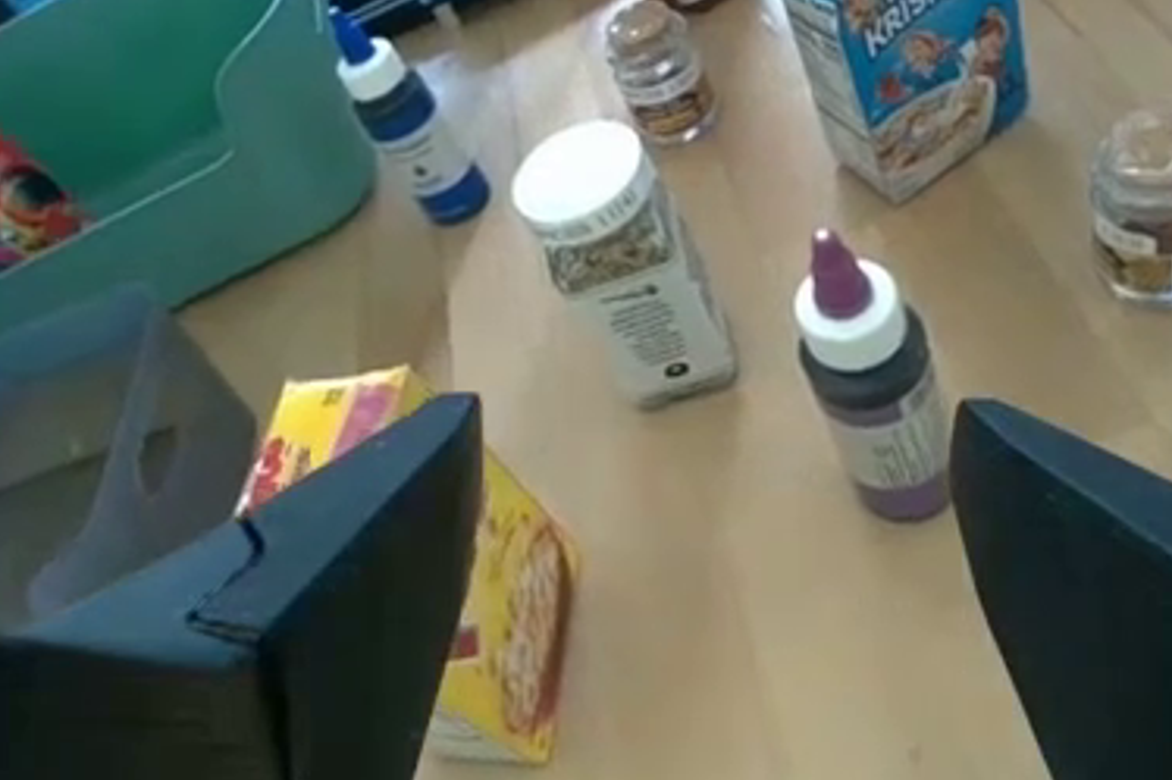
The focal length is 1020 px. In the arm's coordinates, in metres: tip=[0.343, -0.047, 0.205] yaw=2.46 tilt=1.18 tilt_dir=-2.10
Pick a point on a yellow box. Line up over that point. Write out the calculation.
Yellow box: at (502, 671)
Spot straight below the gripper: below the picture
Error right in the picture ≈ -0.114 m
Error up in the picture ≈ 0.068 m
Picture right, in the arm's axes = (cos(yaw), sin(yaw)) = (cos(2.46), sin(2.46)) = (-0.777, 0.630)
Picture up, in the arm's axes = (-sin(yaw), cos(yaw)) = (-0.630, -0.777)
Move = error right × picture right + error up × picture up = -0.114 × (-0.777, 0.630) + 0.068 × (-0.630, -0.777) = (0.046, -0.125) m
Goal = tip + move = (0.343, -0.047) + (0.046, -0.125) = (0.389, -0.172) m
Distance to move = √(0.046² + (-0.125)²) = 0.133 m
Lined up to begin with (within 0.02 m)? 0.133 ≥ 0.02, so no
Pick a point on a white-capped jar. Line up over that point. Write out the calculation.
White-capped jar: at (593, 205)
Spot straight below the gripper: below the picture
Error right in the picture ≈ -0.058 m
Error up in the picture ≈ 0.177 m
Picture right, in the arm's axes = (cos(yaw), sin(yaw)) = (cos(2.46), sin(2.46)) = (-0.777, 0.630)
Picture up, in the arm's axes = (-sin(yaw), cos(yaw)) = (-0.630, -0.777)
Move = error right × picture right + error up × picture up = -0.058 × (-0.777, 0.630) + 0.177 × (-0.630, -0.777) = (-0.066, -0.174) m
Goal = tip + move = (0.343, -0.047) + (-0.066, -0.174) = (0.277, -0.221) m
Distance to move = √((-0.066)² + (-0.174)²) = 0.186 m
Lined up to begin with (within 0.02 m)? 0.186 ≥ 0.02, so no
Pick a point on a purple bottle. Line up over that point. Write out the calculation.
Purple bottle: at (866, 352)
Spot straight below the gripper: below the picture
Error right in the picture ≈ 0.012 m
Error up in the picture ≈ 0.111 m
Picture right, in the arm's axes = (cos(yaw), sin(yaw)) = (cos(2.46), sin(2.46)) = (-0.777, 0.630)
Picture up, in the arm's axes = (-sin(yaw), cos(yaw)) = (-0.630, -0.777)
Move = error right × picture right + error up × picture up = 0.012 × (-0.777, 0.630) + 0.111 × (-0.630, -0.777) = (-0.079, -0.079) m
Goal = tip + move = (0.343, -0.047) + (-0.079, -0.079) = (0.264, -0.126) m
Distance to move = √((-0.079)² + (-0.079)²) = 0.112 m
Lined up to begin with (within 0.02 m)? 0.112 ≥ 0.02, so no
